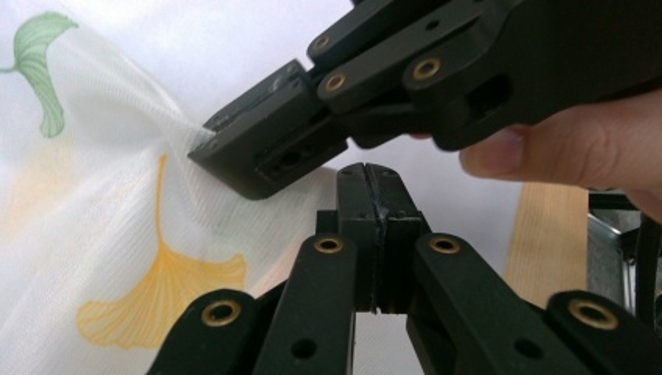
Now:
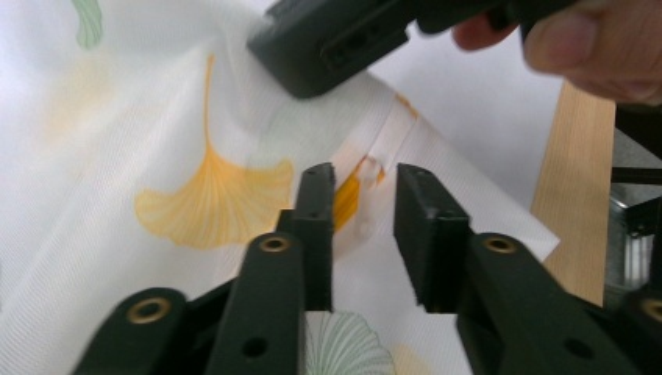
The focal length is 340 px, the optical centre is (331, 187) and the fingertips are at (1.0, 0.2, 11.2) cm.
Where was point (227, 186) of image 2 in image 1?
[181, 279]
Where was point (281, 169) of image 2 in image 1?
[235, 262]
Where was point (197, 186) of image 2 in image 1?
[150, 283]
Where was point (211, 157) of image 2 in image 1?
[164, 251]
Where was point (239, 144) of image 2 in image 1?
[192, 238]
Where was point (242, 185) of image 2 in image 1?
[197, 276]
